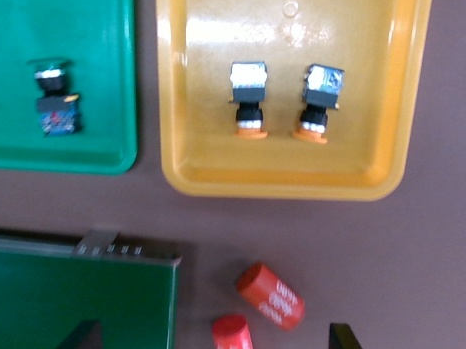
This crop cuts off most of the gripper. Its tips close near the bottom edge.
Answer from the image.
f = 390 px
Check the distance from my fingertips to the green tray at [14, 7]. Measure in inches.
16.2in
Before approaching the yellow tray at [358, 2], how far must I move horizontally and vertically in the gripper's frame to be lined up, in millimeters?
131mm right, then 226mm up
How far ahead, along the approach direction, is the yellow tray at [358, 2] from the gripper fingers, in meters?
0.259m
